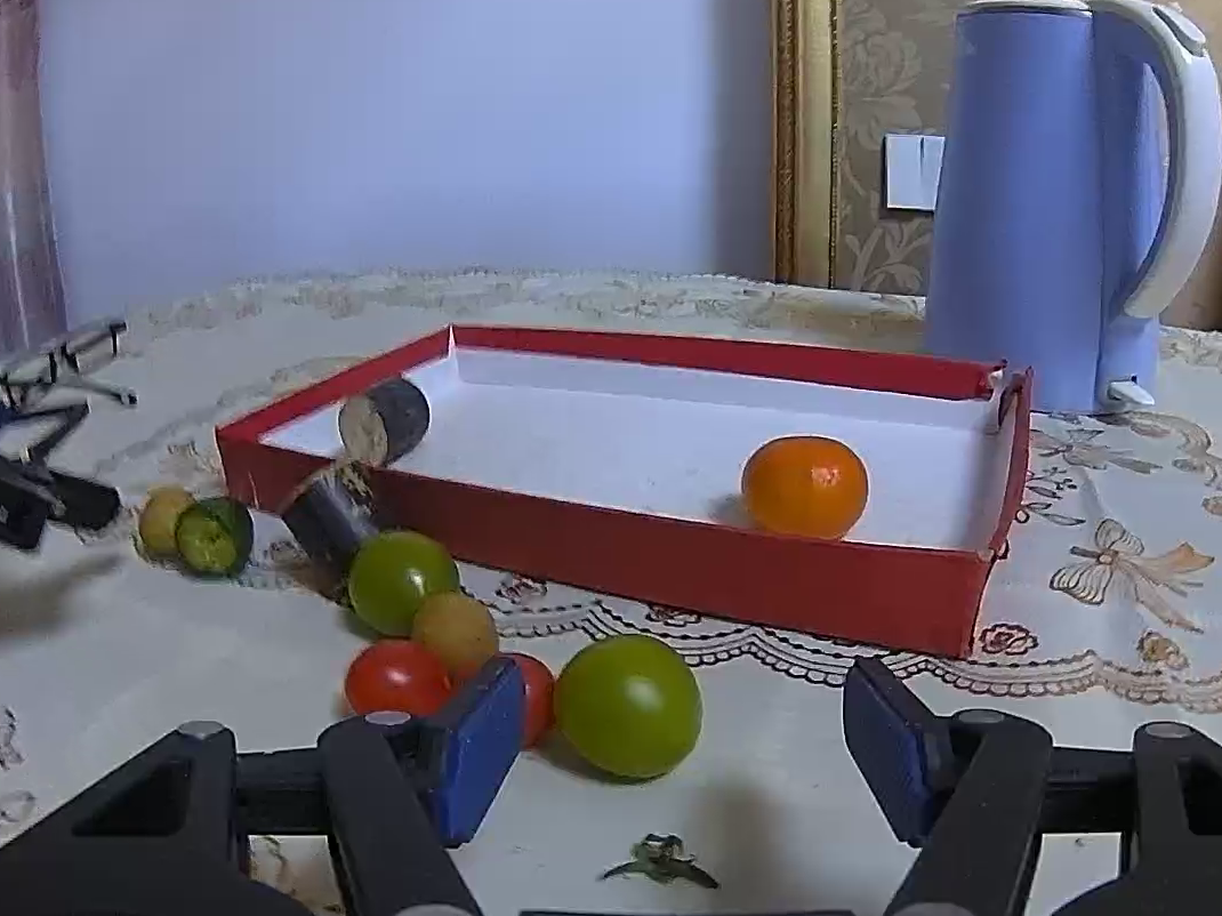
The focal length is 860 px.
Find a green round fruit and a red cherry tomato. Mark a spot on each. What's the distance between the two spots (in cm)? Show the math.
Green round fruit: pixel (628, 697), depth: about 18.9 cm
Red cherry tomato: pixel (394, 676), depth: about 20.2 cm
Gap across the image: about 6.0 cm
Depth gap = 20.2 - 18.9 = 1.3 cm
Distance = sqrt(gap across the image^2 + depth gap^2) = sqrt(6.0^2 + 1.3^2) = 6.1 cm
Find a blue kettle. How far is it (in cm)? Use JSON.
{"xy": [1060, 254], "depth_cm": 41.6}
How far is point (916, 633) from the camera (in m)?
0.241
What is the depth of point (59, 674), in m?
0.224
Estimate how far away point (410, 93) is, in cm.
105.0
